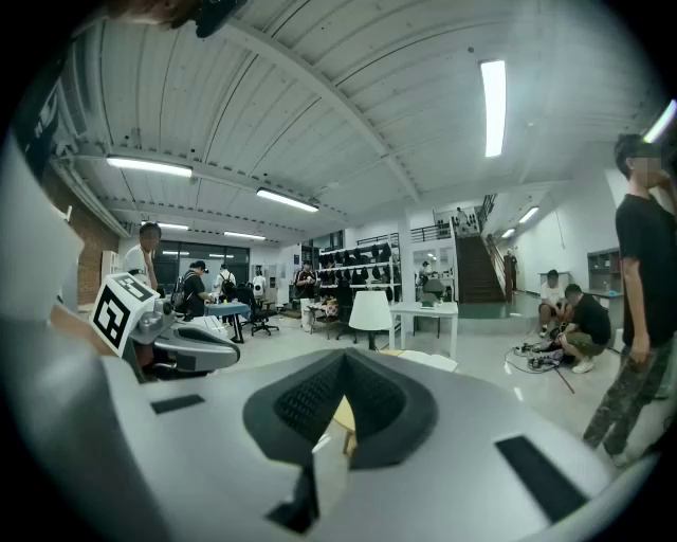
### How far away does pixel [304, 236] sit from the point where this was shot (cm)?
525

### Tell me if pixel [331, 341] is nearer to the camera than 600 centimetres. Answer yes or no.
yes

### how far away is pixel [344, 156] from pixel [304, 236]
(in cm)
347

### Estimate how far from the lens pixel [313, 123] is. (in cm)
149

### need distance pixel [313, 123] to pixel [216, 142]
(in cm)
133

